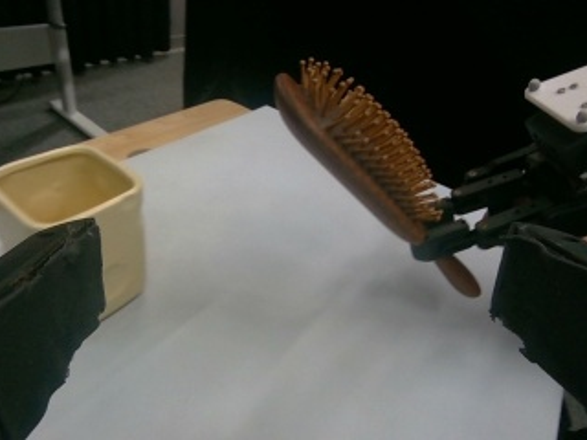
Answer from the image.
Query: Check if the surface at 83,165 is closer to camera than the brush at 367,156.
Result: no
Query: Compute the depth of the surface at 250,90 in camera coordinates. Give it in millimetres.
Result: Roughly 1463 millimetres from the viewpoint.
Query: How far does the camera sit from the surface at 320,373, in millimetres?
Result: It's about 310 millimetres away.
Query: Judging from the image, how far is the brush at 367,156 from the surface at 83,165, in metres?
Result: I get 0.22 metres.
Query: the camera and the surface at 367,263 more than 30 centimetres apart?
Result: yes
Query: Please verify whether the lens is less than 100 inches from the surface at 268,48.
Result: yes
